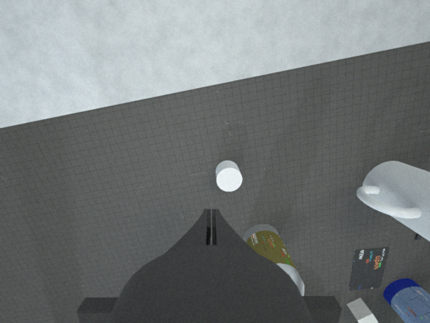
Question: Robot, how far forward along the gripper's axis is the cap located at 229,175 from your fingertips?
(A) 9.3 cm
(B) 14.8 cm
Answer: A

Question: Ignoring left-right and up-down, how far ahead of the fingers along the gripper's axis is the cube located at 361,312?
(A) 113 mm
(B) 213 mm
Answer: A

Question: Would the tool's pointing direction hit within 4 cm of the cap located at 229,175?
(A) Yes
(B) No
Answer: A

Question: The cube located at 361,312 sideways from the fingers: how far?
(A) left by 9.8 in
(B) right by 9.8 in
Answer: B

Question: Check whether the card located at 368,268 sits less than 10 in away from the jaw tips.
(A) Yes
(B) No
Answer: B

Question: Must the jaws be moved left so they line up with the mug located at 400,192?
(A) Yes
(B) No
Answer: B

